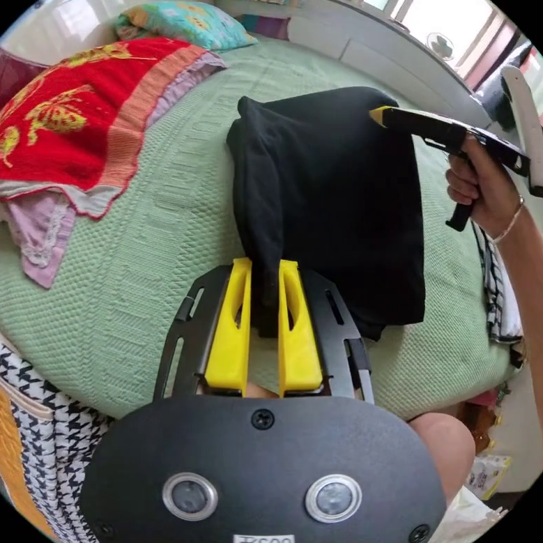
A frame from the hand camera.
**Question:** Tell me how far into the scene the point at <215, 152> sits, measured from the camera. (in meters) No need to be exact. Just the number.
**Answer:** 0.24

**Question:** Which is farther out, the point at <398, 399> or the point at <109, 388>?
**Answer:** point at <398, 399>

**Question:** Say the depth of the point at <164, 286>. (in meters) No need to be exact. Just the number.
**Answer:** 0.18

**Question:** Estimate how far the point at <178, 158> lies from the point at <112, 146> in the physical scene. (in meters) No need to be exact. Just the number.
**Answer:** 0.10

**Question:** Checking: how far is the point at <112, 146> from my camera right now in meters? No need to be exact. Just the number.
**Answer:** 0.18

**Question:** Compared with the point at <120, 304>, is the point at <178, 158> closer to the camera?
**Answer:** No.

